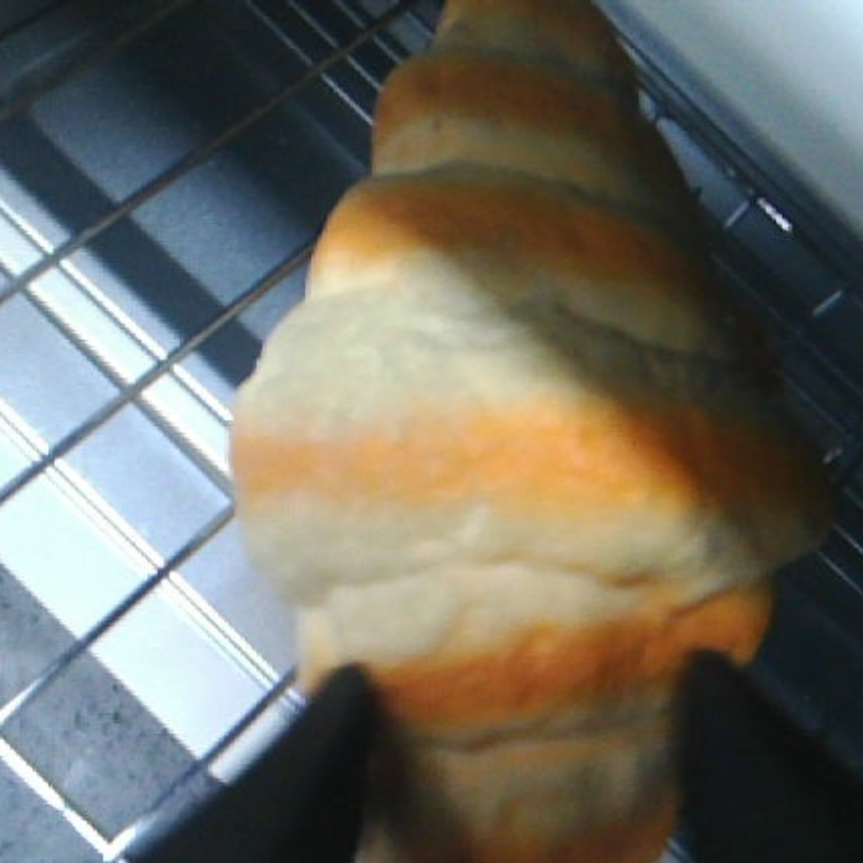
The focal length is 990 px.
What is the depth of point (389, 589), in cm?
11.4
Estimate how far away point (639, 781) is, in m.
0.12
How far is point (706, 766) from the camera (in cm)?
10.3
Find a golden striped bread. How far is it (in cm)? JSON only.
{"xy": [528, 475], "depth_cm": 10.8}
